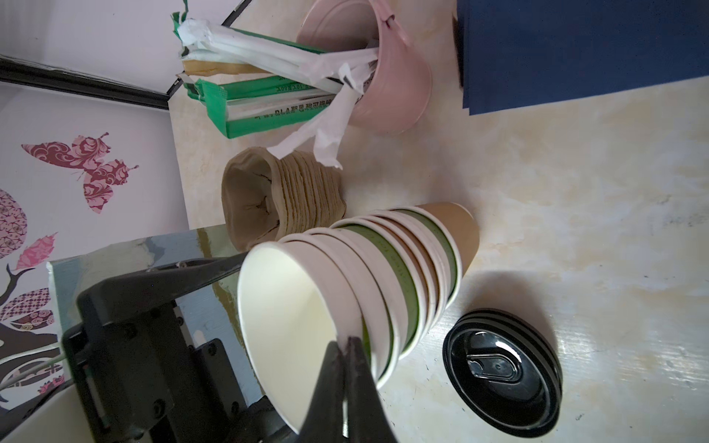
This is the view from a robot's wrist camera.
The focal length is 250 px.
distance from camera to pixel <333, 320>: 90mm
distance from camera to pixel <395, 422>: 344mm
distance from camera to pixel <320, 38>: 234mm
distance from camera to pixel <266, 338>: 141mm
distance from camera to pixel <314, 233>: 128mm
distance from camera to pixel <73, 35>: 479mm
